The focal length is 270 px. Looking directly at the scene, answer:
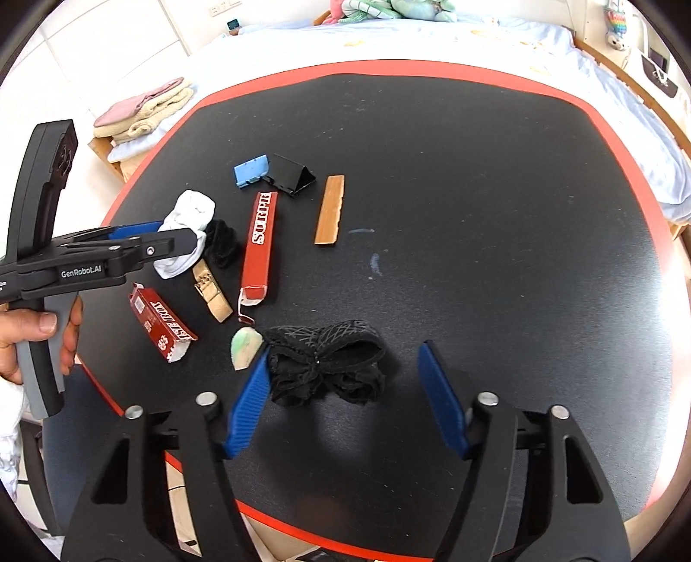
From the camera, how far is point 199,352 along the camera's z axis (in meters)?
0.149

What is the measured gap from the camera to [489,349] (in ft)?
0.385

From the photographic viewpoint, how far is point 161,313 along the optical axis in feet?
0.512

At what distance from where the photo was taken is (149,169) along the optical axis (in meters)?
0.298

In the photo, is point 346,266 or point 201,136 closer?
point 346,266

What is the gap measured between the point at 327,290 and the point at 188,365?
0.347 feet

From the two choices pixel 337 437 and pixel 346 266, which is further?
pixel 346 266

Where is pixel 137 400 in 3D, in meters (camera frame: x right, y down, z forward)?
(-0.160, 0.093, 0.142)

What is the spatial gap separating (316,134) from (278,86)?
187 mm

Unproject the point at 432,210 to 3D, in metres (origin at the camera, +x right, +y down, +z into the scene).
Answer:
(0.056, -0.045, 0.160)

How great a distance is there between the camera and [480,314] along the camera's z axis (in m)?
0.126

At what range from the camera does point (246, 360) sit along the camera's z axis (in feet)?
0.389

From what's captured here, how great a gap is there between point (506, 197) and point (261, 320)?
180 mm

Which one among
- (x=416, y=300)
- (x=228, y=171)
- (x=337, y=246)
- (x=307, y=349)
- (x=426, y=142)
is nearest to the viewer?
(x=307, y=349)

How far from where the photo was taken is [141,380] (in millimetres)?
149

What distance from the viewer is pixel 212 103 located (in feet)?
1.169

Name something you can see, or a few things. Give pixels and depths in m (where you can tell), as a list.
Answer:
- tan strap [212, 289]: 0.160 m
- black mesh cloth [328, 368]
- black scrunchie [220, 241]: 0.166 m
- wooden strip [330, 210]: 0.170 m
- small green-white wad [245, 346]: 0.126 m

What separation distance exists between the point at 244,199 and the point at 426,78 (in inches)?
10.35
